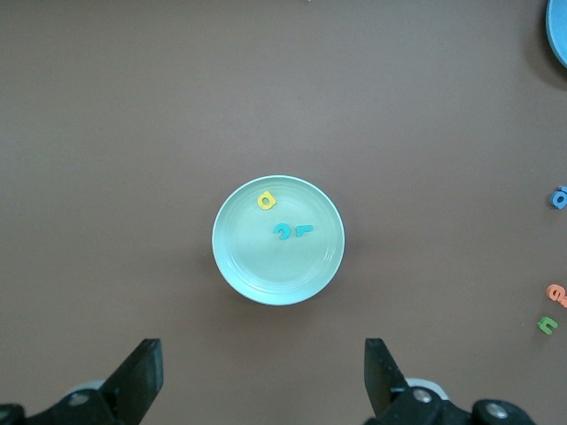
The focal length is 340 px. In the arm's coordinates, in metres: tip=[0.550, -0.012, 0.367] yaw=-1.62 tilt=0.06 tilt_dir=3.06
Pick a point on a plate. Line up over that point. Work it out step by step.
Plate: pixel (278, 230)
Where the gripper would land: (280, 222)
Error right in the picture ~ -0.002 m
Error up in the picture ~ -0.012 m
Picture right, in the arm's axes = (cos(yaw), sin(yaw)) = (cos(-1.62), sin(-1.62)) = (-0.049, -0.999)
Picture up, in the arm's axes = (-sin(yaw), cos(yaw)) = (0.999, -0.049)
Move = error right * picture right + error up * picture up = -0.002 * (-0.049, -0.999) + (-0.012) * (0.999, -0.049) = (-0.012, 0.003) m
Goal = tip + move = (0.550, -0.012) + (-0.012, 0.003) = (0.538, -0.009) m
Distance to move = sqrt((-0.012)**2 + 0.003**2) = 0.012 m
Lined up before the move (within 0.02 m)? 0.012 < 0.02, so yes
